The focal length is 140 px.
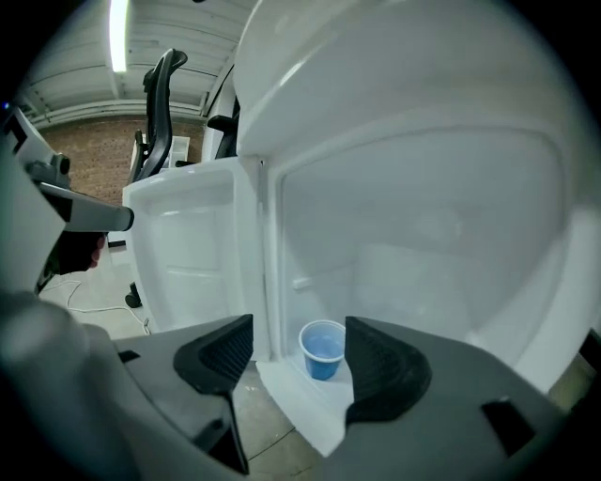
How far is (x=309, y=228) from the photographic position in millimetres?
197

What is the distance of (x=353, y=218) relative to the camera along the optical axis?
234 mm

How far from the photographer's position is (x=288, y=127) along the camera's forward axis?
3.82 inches

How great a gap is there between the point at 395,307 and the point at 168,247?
431 millimetres

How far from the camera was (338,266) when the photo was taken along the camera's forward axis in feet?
0.794

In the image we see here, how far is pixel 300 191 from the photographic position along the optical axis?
17.1 centimetres

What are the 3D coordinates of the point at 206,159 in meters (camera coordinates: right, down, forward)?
(-1.450, -1.331, 1.760)

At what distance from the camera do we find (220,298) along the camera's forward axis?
0.230 metres

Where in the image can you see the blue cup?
(321, 350)

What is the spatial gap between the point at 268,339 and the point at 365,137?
0.287 m

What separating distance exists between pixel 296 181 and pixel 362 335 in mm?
162

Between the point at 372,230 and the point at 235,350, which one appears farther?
the point at 372,230

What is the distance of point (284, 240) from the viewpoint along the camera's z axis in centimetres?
17.4

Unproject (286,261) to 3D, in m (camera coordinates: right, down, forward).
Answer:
(-0.017, 0.021, 0.183)

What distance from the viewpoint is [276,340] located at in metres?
0.215

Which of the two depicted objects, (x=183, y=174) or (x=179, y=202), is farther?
(x=179, y=202)

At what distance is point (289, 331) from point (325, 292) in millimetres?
87

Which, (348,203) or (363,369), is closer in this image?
(363,369)
